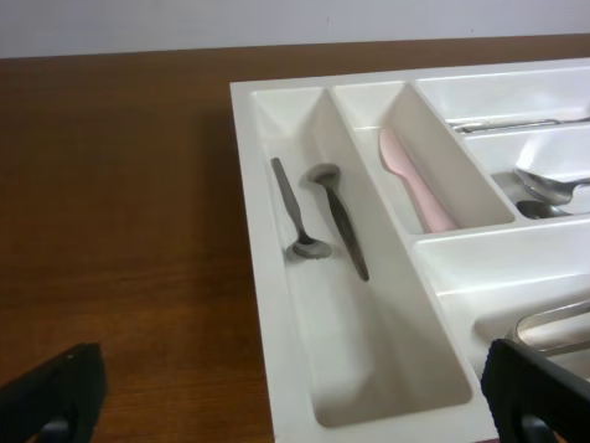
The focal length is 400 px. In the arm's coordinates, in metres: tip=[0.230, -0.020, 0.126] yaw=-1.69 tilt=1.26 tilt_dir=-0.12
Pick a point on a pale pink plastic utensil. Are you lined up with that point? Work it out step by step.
Pale pink plastic utensil: pixel (438, 221)
Going straight down, the gripper lands: below the image
Gap right in the image: about 0.114 m
Gap up in the image: about 0.186 m
Image right, in the arm's axes = (cos(yaw), sin(yaw)) = (cos(-1.69), sin(-1.69)) = (-0.119, -0.993)
Image up, in the arm's axes = (-sin(yaw), cos(yaw)) = (0.993, -0.119)
Move = gap right * image right + gap up * image up = 0.114 * (-0.119, -0.993) + 0.186 * (0.993, -0.119) = (0.171, -0.135) m
New position = tip + move = (0.230, -0.020) + (0.171, -0.135) = (0.401, -0.155) m
Length of the move = sqrt(0.171^2 + (-0.135)^2) = 0.218 m
Lined up (within 0.02 m)? 0.218 >= 0.02, so no
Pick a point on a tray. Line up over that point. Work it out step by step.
Tray: pixel (377, 344)
Going straight down, the gripper lands: below the image
Gap right in the image: about 0.052 m
Gap up in the image: about 0.081 m
Image right, in the arm's axes = (cos(yaw), sin(yaw)) = (cos(-1.69), sin(-1.69)) = (-0.119, -0.993)
Image up, in the arm's axes = (-sin(yaw), cos(yaw)) = (0.993, -0.119)
Move = gap right * image right + gap up * image up = 0.052 * (-0.119, -0.993) + 0.081 * (0.993, -0.119) = (0.074, -0.061) m
New position = tip + move = (0.230, -0.020) + (0.074, -0.061) = (0.304, -0.081) m
Length of the move = sqrt(0.074^2 + (-0.061)^2) = 0.096 m
Lined up before the move (within 0.02 m)? 0.096 >= 0.02, so no
